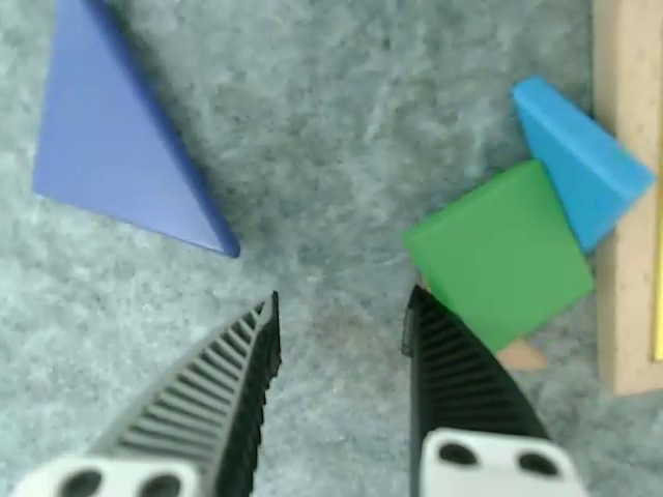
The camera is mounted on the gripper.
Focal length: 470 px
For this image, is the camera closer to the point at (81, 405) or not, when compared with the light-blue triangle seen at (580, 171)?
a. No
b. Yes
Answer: a.
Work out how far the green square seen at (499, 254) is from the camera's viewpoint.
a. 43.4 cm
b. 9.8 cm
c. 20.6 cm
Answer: b.
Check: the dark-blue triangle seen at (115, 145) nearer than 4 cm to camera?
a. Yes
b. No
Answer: b.
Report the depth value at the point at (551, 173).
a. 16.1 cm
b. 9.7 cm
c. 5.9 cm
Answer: b.
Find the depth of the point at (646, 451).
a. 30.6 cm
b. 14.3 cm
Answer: b.
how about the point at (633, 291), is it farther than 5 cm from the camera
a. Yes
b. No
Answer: a.
